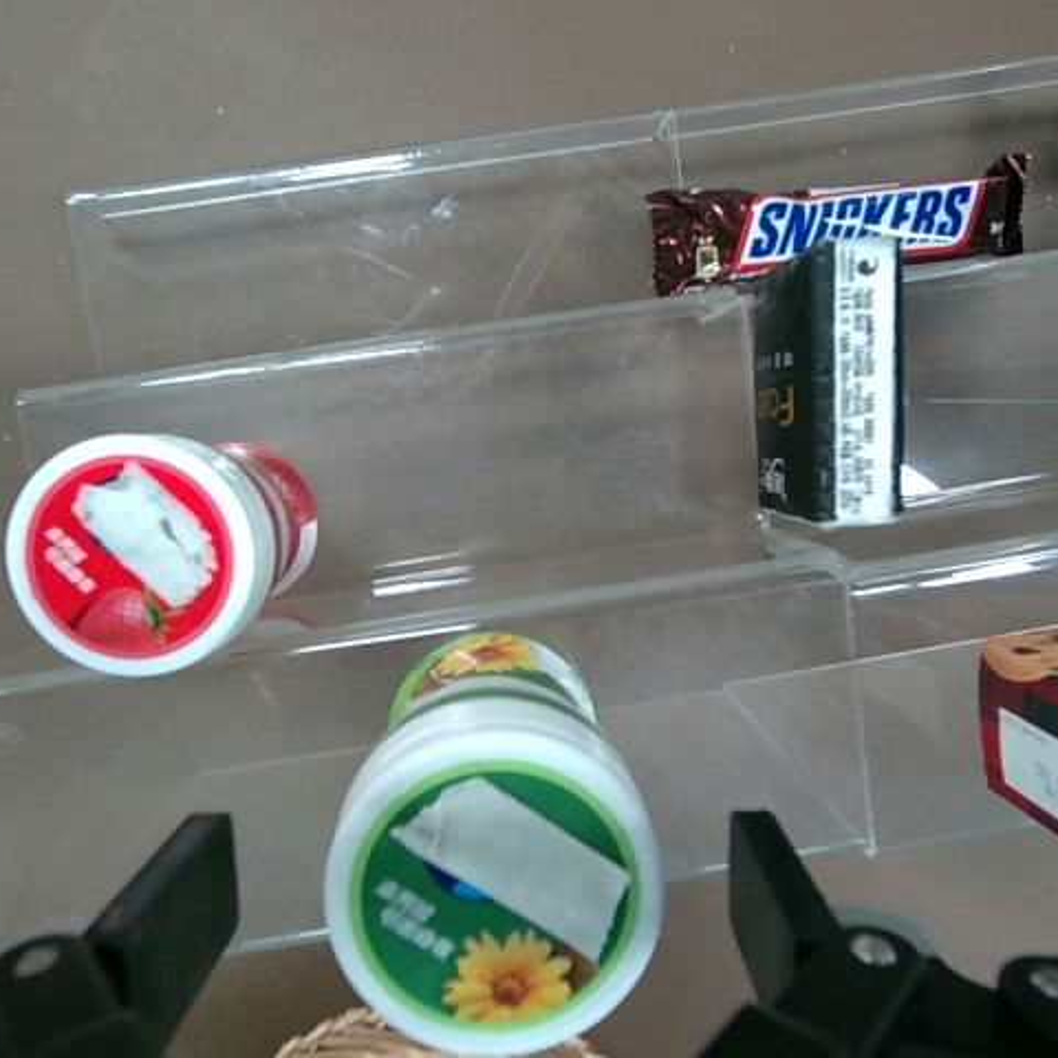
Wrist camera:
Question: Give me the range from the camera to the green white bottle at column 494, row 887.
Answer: I'd estimate 13 cm.

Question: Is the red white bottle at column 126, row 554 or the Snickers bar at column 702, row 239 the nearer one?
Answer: Should be the red white bottle.

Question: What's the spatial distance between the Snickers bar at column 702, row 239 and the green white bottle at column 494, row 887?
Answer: Estimated: 25 cm.

